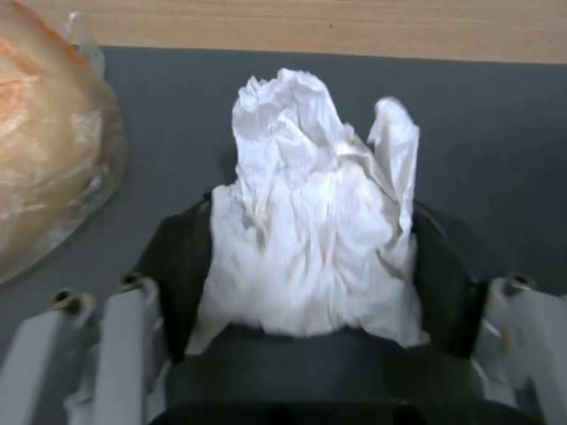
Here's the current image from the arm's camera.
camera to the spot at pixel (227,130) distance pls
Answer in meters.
About 0.140 m from the camera.

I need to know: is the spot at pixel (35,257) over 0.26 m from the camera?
no

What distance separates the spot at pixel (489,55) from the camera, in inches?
The camera is 7.1 in from the spot at pixel (489,55).

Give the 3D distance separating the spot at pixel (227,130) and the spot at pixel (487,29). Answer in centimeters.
Around 18.4 cm, point to point.

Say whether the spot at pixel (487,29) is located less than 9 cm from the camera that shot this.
no

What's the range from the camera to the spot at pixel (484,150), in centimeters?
The spot at pixel (484,150) sits about 14.1 cm away.

